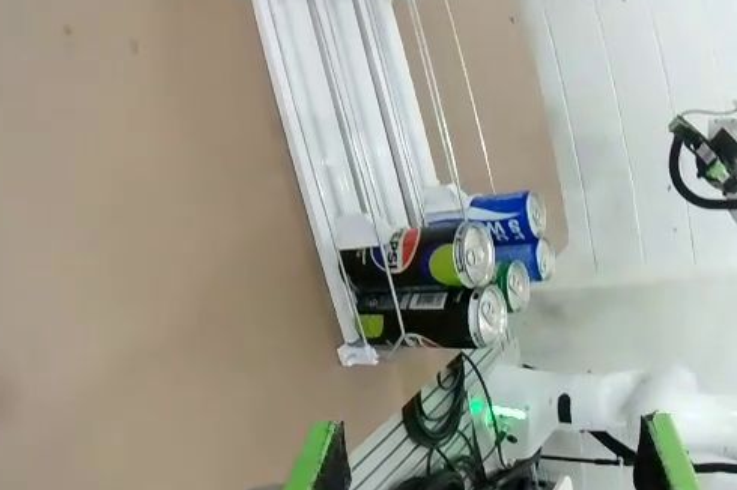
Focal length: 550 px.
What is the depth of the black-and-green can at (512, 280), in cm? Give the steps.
True size ≈ 4.9 cm
Edge pixels: (508, 261), (519, 310)
Size in the image = sqrt((519 - 508)^2 + (310 - 261)^2) = 50 px
Distance from the camera = focal length * true size / size in the image = 550 * 4.9 / 50 = 53.9 cm
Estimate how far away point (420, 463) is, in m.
0.858
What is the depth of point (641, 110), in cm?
178.1
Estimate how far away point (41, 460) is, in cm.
27.5
